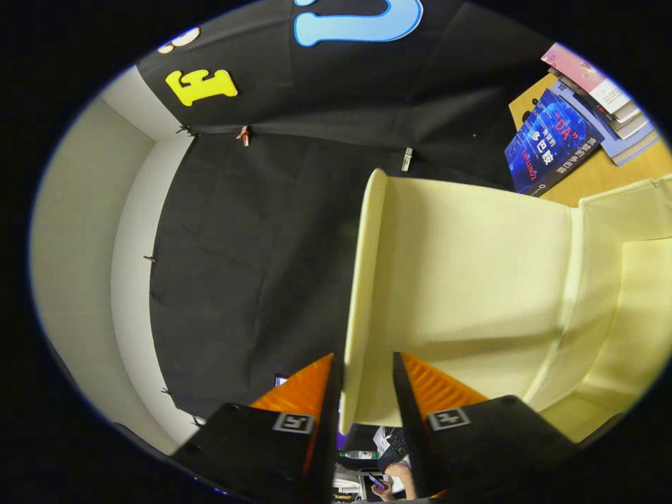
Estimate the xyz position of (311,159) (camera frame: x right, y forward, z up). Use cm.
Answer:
(-11.0, 85.7, 42.4)

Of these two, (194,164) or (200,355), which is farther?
(194,164)

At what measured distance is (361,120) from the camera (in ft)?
2.420

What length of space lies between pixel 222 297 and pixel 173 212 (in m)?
0.544

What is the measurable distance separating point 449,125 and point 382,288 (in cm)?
79.9

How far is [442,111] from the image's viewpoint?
576 mm

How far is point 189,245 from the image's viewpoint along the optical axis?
845 mm

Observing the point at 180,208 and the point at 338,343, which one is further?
the point at 180,208

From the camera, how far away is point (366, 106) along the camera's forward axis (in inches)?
25.96

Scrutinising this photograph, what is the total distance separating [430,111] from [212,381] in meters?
1.471

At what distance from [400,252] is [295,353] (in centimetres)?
74.1

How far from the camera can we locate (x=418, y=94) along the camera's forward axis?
53.3 centimetres

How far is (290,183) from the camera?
0.846m

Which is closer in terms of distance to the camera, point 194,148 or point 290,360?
point 290,360

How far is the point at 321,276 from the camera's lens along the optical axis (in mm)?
776

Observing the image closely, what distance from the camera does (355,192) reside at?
81.1 cm

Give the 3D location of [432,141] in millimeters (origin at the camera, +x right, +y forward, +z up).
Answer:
(346, 716, 484)
